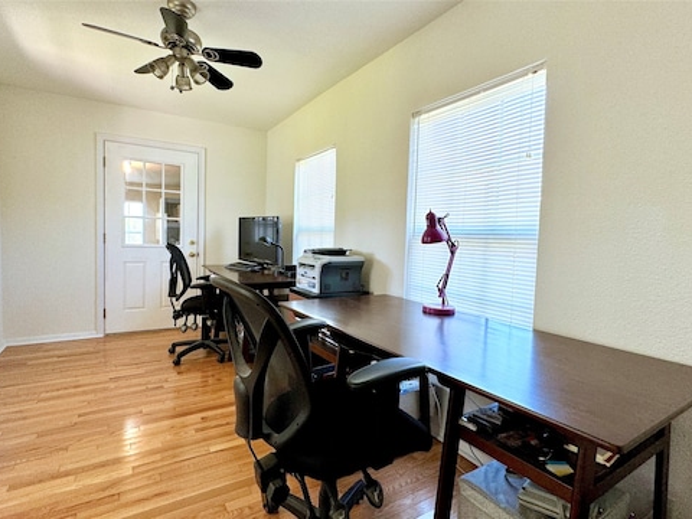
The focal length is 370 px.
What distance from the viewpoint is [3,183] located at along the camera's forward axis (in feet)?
11.4

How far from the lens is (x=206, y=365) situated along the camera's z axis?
3.21 m

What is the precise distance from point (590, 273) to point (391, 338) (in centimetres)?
85

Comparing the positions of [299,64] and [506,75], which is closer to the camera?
[506,75]

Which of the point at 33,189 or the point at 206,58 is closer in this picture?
the point at 206,58

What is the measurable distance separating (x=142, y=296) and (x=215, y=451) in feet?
9.18

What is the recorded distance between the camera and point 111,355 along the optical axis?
3.40 m

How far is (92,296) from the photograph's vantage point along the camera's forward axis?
3927 mm

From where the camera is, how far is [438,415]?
2082mm

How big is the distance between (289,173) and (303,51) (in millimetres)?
1657

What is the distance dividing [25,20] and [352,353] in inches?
114

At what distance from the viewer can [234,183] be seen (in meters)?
4.60

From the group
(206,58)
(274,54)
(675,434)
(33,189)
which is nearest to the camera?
(675,434)

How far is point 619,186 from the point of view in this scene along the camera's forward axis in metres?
1.39

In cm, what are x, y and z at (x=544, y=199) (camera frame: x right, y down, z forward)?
(90, -27, 166)

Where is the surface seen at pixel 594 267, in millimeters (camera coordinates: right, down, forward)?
(1003, 32, 1474)

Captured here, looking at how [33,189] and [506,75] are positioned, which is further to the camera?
[33,189]

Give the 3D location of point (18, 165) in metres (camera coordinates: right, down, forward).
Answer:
(-3.11, -0.90, 3.52)

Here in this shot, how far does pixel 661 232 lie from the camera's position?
1280 mm

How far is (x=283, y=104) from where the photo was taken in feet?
12.2

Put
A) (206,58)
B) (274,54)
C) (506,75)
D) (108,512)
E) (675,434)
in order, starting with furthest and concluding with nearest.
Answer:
(274,54) → (206,58) → (506,75) → (108,512) → (675,434)

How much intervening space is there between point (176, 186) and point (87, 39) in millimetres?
1875

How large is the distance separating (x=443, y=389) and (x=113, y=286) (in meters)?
3.66
